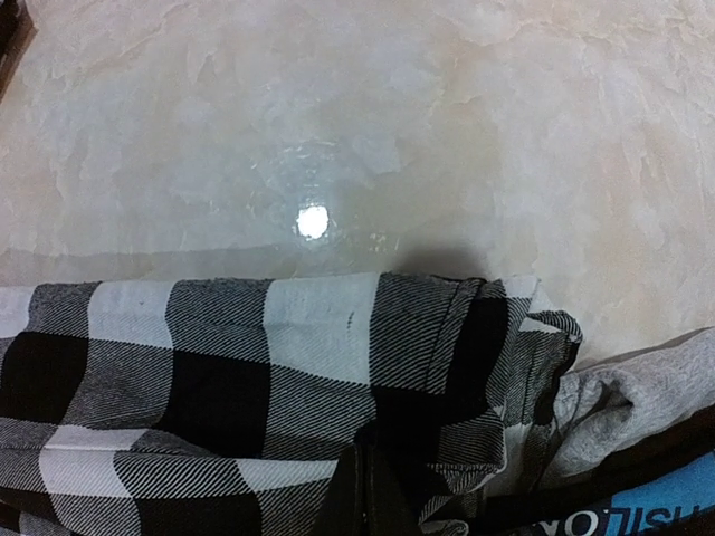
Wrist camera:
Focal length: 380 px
Along the camera's viewing axis, the checkered hem at (335, 357) is 11.8 centimeters out.
The real-world distance between the checkered hem at (335, 357) and the spot at pixel (422, 19) is approximately 14.3 centimeters.
The spot at pixel (422, 19) has a depth from the camera of 14.1 centimeters.
The distance from the camera to the spot at pixel (79, 221) is 14.6 centimeters.
The spot at pixel (345, 182) has a depth from the camera of 14.2 centimeters.
From where the picture was taken, the spot at pixel (409, 56) is about 14.1 centimeters away.
The spot at pixel (169, 182) lies at a distance from the spot at pixel (345, 182) of about 7.5 centimeters.
